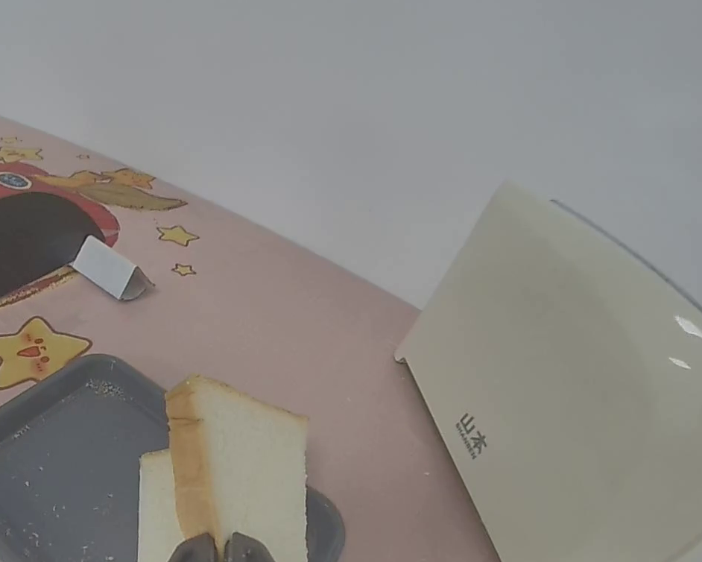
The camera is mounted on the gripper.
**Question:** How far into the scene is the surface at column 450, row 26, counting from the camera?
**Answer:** It's 309 mm away.

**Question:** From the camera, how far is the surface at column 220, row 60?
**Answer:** Its depth is about 352 mm.

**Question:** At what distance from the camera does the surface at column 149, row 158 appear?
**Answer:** Roughly 399 mm from the viewpoint.

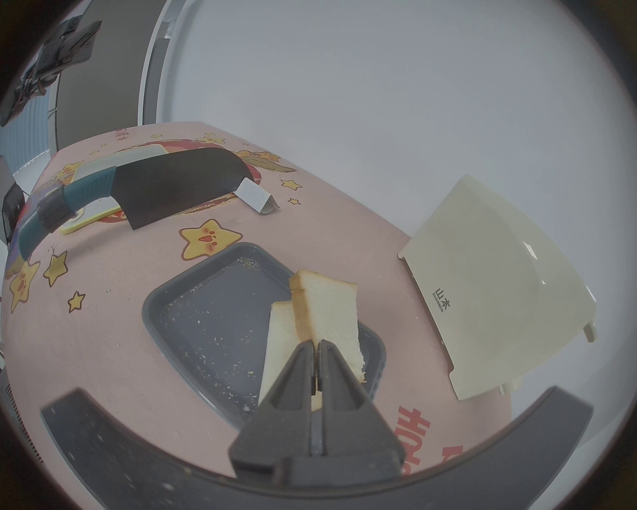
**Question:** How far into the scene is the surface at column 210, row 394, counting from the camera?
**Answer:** It's 68 mm away.

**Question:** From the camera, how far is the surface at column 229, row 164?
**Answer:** Its depth is about 179 mm.

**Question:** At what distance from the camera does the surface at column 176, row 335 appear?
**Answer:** Roughly 84 mm from the viewpoint.

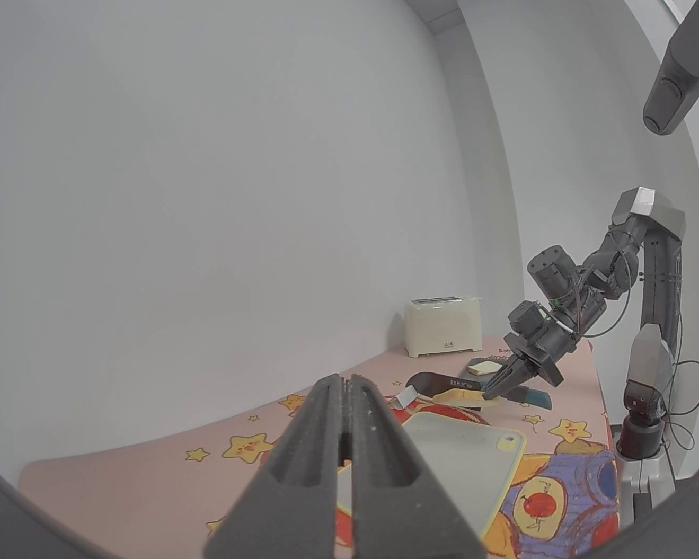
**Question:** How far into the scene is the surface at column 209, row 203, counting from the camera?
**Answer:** It's 472 mm away.

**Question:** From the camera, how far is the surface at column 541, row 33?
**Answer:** Its depth is about 1142 mm.

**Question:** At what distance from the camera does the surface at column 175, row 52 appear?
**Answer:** Roughly 380 mm from the viewpoint.

